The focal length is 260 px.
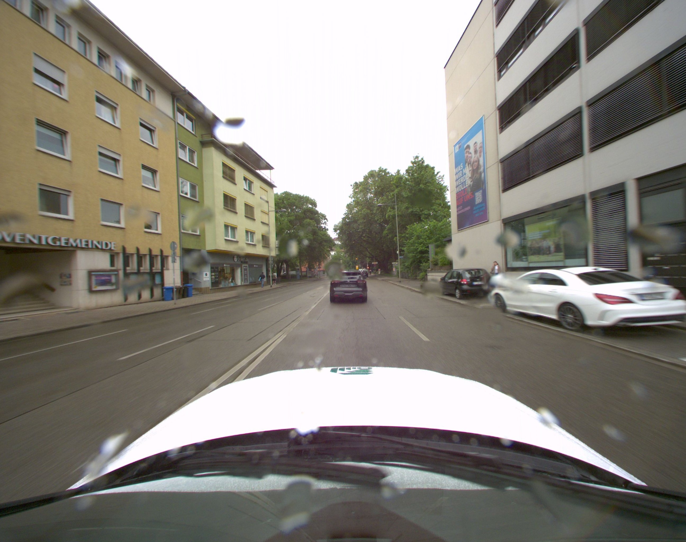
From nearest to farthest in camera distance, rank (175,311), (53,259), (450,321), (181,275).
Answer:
(450,321)
(175,311)
(53,259)
(181,275)

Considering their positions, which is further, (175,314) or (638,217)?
(175,314)

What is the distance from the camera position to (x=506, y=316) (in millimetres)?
8008

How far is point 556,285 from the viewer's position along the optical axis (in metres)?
6.30

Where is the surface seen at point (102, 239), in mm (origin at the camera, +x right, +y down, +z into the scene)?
(-13503, -1647, 14141)

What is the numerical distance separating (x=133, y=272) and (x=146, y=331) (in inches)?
423

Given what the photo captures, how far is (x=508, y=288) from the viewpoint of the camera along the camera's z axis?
26.4ft

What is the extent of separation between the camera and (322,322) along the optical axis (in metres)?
7.51

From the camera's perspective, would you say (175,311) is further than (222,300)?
No

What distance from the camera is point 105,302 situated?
1414 cm

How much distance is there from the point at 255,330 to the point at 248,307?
5757mm

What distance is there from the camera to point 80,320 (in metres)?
10.6

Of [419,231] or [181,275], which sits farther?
[419,231]

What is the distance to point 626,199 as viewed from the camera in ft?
28.8

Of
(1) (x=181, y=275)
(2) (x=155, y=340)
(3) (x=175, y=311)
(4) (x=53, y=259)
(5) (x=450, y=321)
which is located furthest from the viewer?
(1) (x=181, y=275)

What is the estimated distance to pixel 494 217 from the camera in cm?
1594

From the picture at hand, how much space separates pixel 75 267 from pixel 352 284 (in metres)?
14.1

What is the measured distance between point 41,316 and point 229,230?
14.6m

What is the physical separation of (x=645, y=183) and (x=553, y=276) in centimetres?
576

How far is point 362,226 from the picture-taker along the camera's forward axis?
164ft

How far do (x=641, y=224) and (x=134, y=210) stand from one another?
79.6 ft

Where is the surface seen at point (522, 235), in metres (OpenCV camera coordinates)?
(10.51, -2.00, 15.45)

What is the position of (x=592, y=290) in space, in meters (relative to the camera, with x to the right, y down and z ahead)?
(5.19, 0.44, 5.46)
